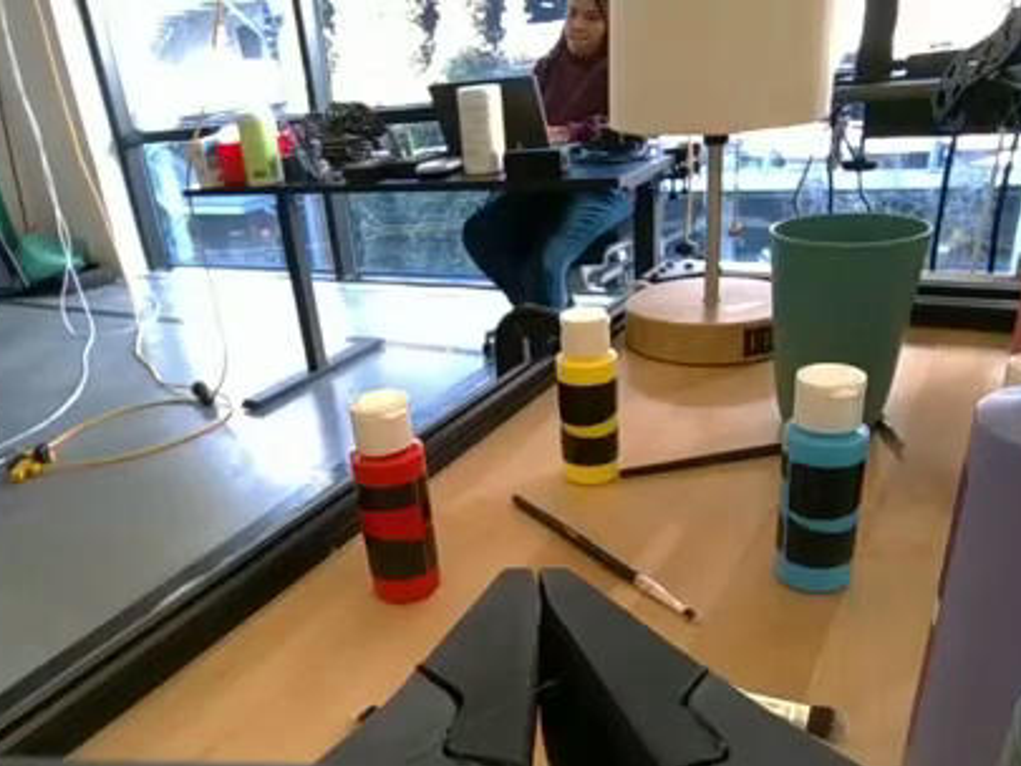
In a horizontally flipped copy of this photo, which side of the red paint bottle at 386,457 would the yellow bottle at 588,391 be on: left or right? Answer: left
Sweeping a sheet leftward across the whole view, which ends up covered first: the red paint bottle at 386,457 or the yellow bottle at 588,391? Answer: the yellow bottle
